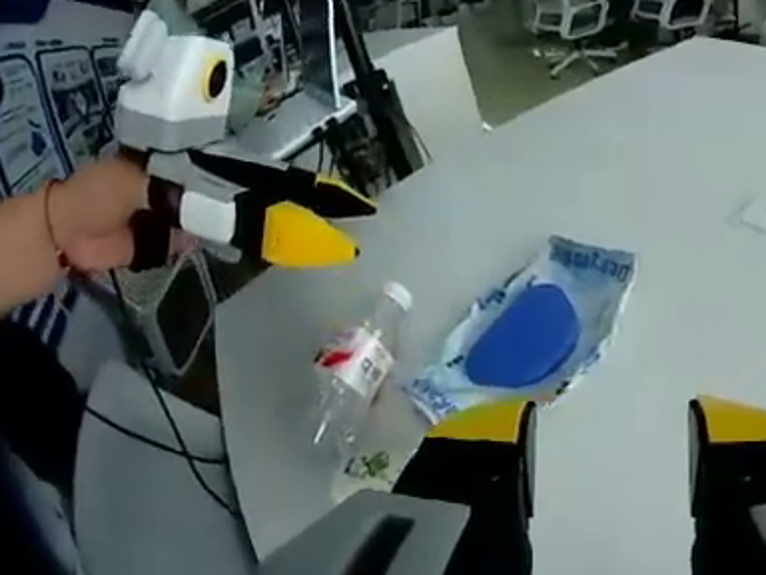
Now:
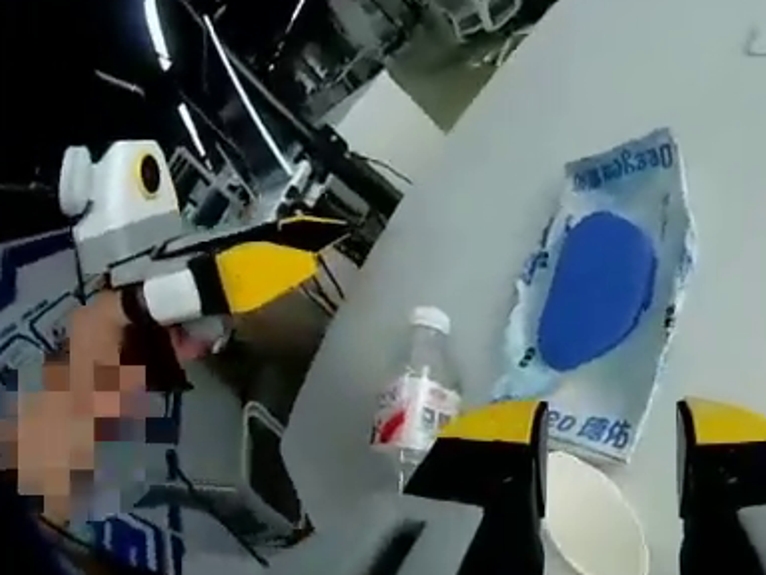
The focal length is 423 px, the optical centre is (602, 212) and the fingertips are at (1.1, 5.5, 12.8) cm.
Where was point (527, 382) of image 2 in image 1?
[447, 378]
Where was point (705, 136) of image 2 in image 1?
[662, 269]
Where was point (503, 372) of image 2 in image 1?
[433, 362]
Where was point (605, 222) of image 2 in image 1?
[556, 296]
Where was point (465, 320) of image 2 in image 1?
[422, 307]
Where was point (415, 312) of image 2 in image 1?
[388, 284]
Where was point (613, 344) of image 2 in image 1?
[517, 384]
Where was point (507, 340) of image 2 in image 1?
[447, 342]
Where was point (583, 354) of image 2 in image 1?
[495, 380]
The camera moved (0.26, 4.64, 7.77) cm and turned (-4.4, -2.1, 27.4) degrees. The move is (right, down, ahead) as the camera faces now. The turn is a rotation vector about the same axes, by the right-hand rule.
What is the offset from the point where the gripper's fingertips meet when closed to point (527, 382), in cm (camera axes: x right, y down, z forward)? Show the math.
Same point in image 1: (447, 378)
Lens distortion: too large to triangulate
Depth by eye: about 23.9 cm
Right of the camera: about -4.5 cm
Down from the camera: about 10.3 cm
Offset = (right, down, depth) - fingertips = (-4.5, 10.3, 23.9) - (1.1, 5.5, 12.8) = (-5.6, 4.8, 11.1) cm
Between the fingers? no
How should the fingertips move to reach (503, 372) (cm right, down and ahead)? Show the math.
Same point in image 1: (433, 362)
Lens distortion: too large to triangulate
Depth by eye: about 25.1 cm
Right of the camera: about -6.3 cm
Down from the camera: about 10.2 cm
Offset = (right, down, depth) - fingertips = (-6.3, 10.2, 25.1) - (1.1, 5.5, 12.8) = (-7.4, 4.7, 12.3) cm
Between the fingers? no
